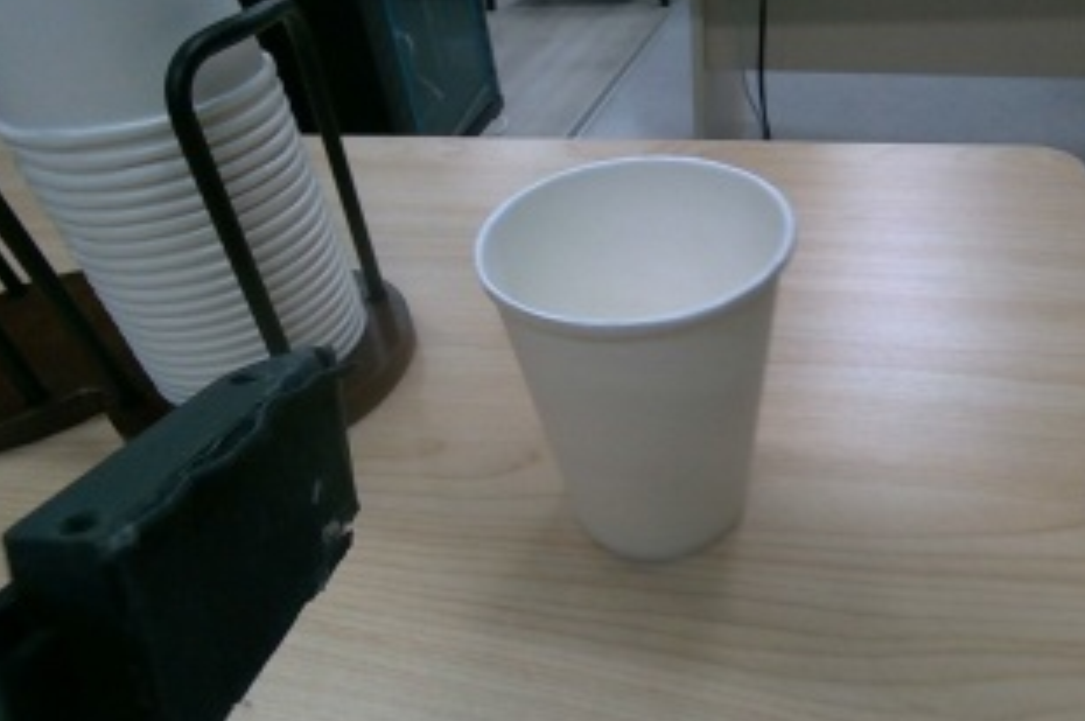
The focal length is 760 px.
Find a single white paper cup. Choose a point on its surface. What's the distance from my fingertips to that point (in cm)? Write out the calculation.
Where the fingertips would meet: pixel (719, 386), depth ≈ 11.2 cm
Single white paper cup: pixel (638, 344), depth ≈ 15.1 cm
Ahead = object depth - fingertip depth = 15.1 - 11.2 = 3.9 cm
Right of the fingertips ≈ -1.3 cm
Down from the fingertips ≈ -0.5 cm
Straight-line distance = sqrt(ahead^2 + right^2 + down^2) = sqrt(3.9^2 + (-1.3)^2 + (-0.5)^2) = 4.1 cm
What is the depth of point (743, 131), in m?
1.553
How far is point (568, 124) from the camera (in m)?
2.155
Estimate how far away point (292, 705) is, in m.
0.185
